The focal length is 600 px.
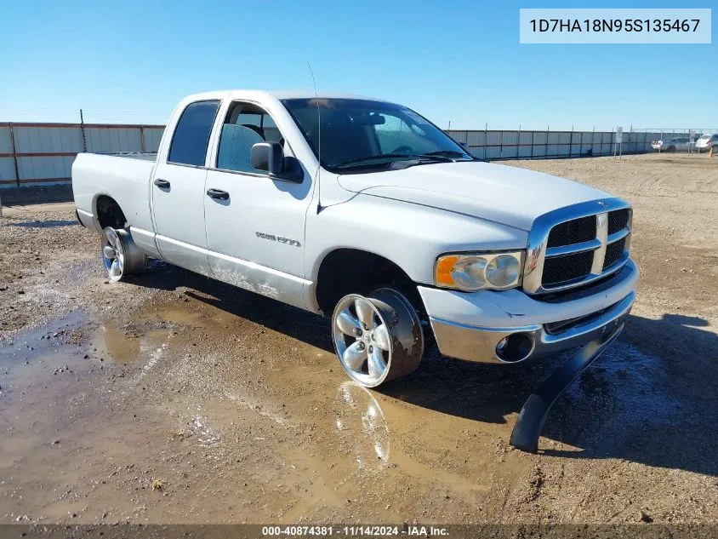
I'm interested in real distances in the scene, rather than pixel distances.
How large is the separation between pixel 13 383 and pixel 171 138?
2.54 m

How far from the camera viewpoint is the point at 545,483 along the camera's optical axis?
3111 mm

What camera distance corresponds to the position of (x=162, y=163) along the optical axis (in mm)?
5661

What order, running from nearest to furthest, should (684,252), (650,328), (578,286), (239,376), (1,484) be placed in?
(1,484) < (578,286) < (239,376) < (650,328) < (684,252)

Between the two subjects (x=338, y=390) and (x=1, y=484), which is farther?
(x=338, y=390)

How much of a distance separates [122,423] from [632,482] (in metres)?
2.94

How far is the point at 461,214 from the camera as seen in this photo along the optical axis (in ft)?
11.7

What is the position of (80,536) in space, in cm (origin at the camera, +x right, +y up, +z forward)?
(-125, -120, 272)

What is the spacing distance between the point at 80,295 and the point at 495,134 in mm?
35297

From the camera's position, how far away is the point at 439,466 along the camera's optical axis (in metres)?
3.28

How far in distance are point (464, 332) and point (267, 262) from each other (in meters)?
1.77

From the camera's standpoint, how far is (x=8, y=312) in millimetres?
5920

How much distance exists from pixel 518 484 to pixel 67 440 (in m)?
2.57

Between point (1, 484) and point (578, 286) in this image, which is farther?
point (578, 286)

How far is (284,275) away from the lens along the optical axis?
4.47 m

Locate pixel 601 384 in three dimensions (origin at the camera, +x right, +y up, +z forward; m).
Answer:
(1.72, -0.82, 4.29)

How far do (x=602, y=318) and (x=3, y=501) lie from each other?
352cm

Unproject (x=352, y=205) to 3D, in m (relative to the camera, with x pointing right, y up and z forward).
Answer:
(-0.04, 0.42, 3.96)

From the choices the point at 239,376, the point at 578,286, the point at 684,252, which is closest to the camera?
the point at 578,286

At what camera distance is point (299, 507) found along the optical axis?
292 centimetres

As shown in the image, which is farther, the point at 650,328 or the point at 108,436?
the point at 650,328

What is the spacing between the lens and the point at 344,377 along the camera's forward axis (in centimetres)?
444

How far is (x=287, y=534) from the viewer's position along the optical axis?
274 cm
